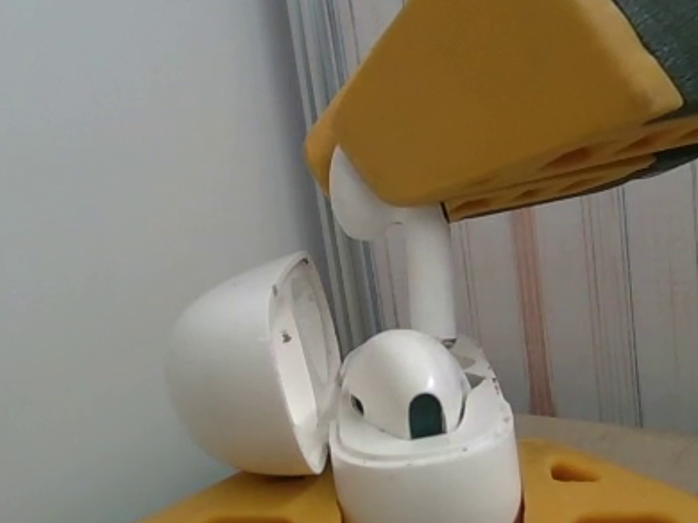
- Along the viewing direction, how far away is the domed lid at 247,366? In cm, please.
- Approximately 7.3 cm
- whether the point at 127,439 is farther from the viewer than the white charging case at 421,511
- Yes
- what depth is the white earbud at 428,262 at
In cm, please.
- Approximately 9.5 cm
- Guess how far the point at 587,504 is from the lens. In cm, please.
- Approximately 7.0 cm
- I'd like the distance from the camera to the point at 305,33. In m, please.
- Approximately 0.870 m
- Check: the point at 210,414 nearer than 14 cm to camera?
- Yes
